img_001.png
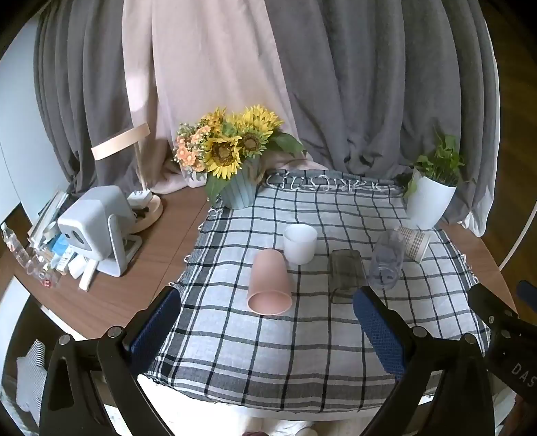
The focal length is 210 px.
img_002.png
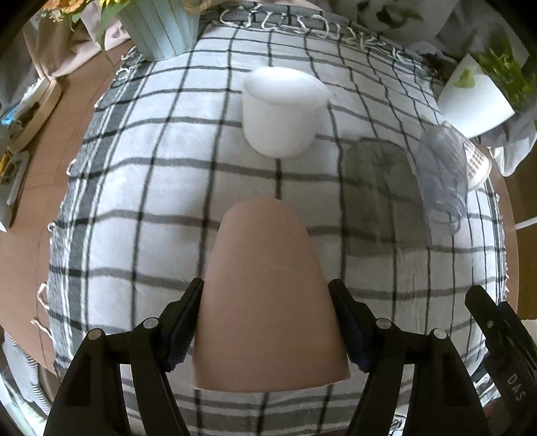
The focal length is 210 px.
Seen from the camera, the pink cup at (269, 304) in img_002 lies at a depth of 8.0 cm.
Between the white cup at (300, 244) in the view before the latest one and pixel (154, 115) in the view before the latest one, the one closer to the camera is the white cup at (300, 244) in the view before the latest one.
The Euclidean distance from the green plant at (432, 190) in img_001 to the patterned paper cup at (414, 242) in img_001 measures 15.8 cm.
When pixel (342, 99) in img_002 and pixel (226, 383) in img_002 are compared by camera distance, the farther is pixel (342, 99) in img_002.
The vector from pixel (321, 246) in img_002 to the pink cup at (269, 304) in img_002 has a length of 10.2 cm.
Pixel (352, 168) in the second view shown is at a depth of 19.7 cm.
